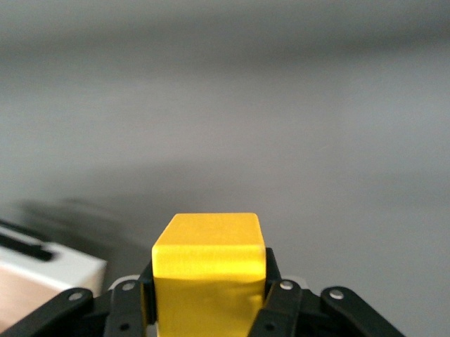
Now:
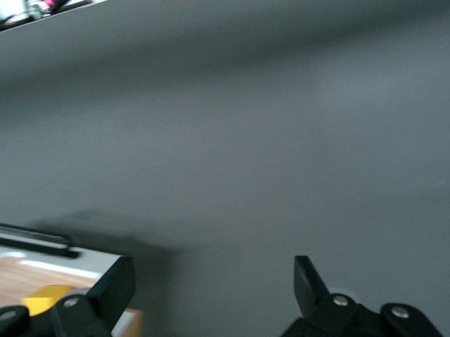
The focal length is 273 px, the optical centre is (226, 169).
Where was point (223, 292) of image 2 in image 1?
hidden
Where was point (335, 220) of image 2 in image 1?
[343, 253]
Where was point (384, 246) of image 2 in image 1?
[394, 289]
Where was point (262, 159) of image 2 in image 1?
[272, 176]
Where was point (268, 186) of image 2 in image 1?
[274, 206]
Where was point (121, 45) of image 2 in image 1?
[124, 21]
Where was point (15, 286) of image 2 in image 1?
out of view
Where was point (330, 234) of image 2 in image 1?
[334, 266]
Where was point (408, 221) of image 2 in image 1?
[428, 269]
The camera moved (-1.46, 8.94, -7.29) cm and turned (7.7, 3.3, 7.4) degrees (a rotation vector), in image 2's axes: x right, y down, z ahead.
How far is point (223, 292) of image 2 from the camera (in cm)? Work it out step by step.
Same point in image 1: hidden, so can't triangulate
Depth ~ 60.3 cm
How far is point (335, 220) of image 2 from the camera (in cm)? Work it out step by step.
Same point in image 1: (343, 253)
Lens distortion: small
Corrected for the turn = (343, 253) rotated by (-7.7, -3.3, -7.4) degrees = (342, 277)
Shift in y = 277 - 220 = 57 px
Pixels from centre = 277 - 169 = 108 px
Depth = (focal length * move down - pixels from centre * move ahead) / shift = (273 * 8.94 - 108 * (-7.29)) / 57 = (2440.62 - (-787.32)) / 57 = 3227.94 / 57 = 56.6 cm
